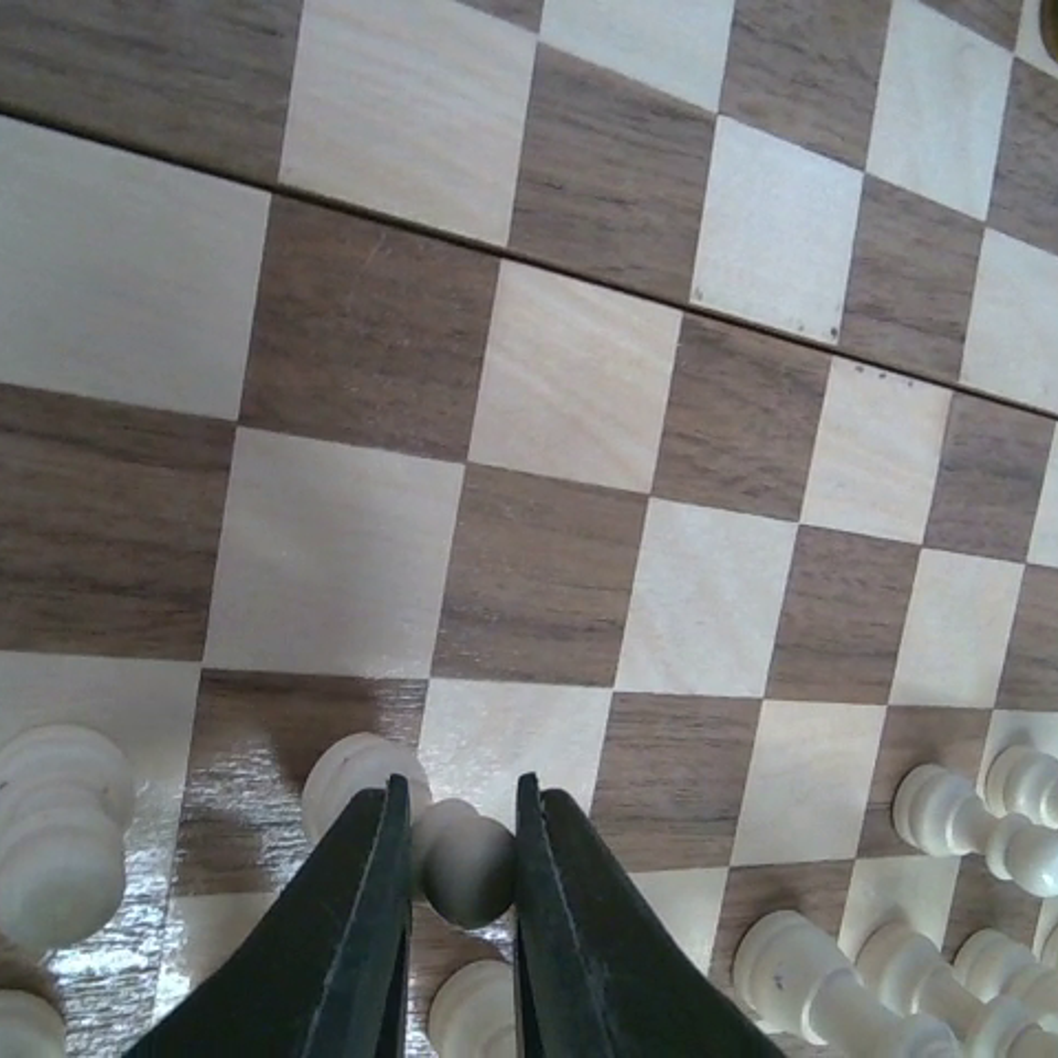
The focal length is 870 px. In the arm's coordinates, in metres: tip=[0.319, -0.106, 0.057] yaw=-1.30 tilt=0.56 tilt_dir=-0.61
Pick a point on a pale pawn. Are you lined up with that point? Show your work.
Pale pawn: at (792, 975)
Going straight down, the gripper lands at: (464, 833)
Gap right in the picture ≈ 0.066 m
Gap up in the picture ≈ -0.043 m
Picture right, in the arm's axes = (cos(yaw), sin(yaw)) = (cos(-1.30), sin(-1.30)) = (0.267, -0.964)
Picture up, in the arm's axes = (-sin(yaw), cos(yaw)) = (0.964, 0.267)
Move = gap right × picture right + gap up × picture up = 0.066 × (0.267, -0.964) + (-0.043) × (0.964, 0.267) = (-0.024, -0.075) m
Target = tip + move = (0.319, -0.106) + (-0.024, -0.075) = (0.295, -0.181) m
Length of the move = √((-0.024)² + (-0.075)²) = 0.079 m
Lined up (within 0.02 m)? 0.079 ≥ 0.02, so no
